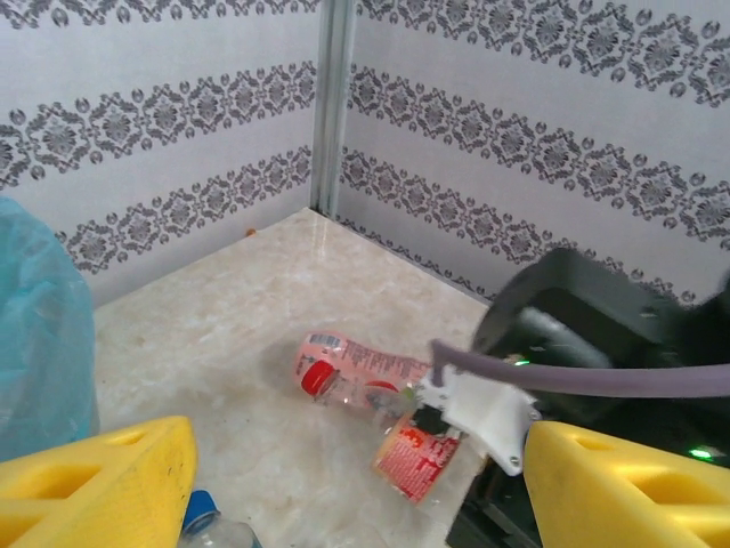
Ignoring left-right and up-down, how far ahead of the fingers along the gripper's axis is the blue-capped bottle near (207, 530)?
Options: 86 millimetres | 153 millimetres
153 millimetres
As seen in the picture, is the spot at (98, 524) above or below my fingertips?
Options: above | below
below
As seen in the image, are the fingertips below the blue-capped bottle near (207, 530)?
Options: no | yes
no
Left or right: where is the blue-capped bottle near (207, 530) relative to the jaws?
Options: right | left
left
